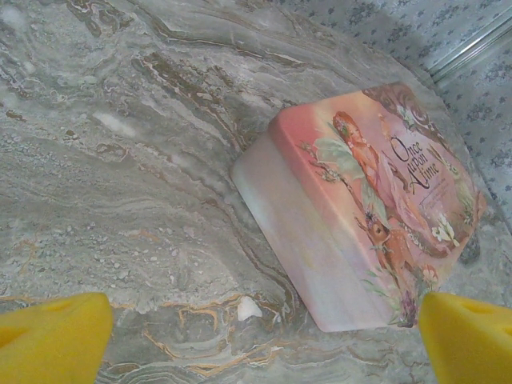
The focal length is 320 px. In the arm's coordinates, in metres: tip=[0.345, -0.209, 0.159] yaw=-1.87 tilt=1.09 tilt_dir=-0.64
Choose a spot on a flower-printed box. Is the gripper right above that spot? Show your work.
Flower-printed box: pixel (366, 208)
Spot straight below the gripper: (145, 346)
Error right in the picture: about 0.123 m
Error up in the picture: about 0.093 m
Picture right, in the arm's axes = (cos(yaw), sin(yaw)) = (cos(-1.87), sin(-1.87)) = (-0.295, -0.956)
Picture up, in the arm's axes = (-sin(yaw), cos(yaw)) = (0.956, -0.295)
Move = error right * picture right + error up * picture up = 0.123 * (-0.295, -0.956) + 0.093 * (0.956, -0.295) = (0.053, -0.145) m
Goal = tip + move = (0.345, -0.209) + (0.053, -0.145) = (0.398, -0.354) m
Length of the move = sqrt(0.053^2 + (-0.145)^2) = 0.154 m
Lined up (within 0.02 m)? 0.154 >= 0.02, so no
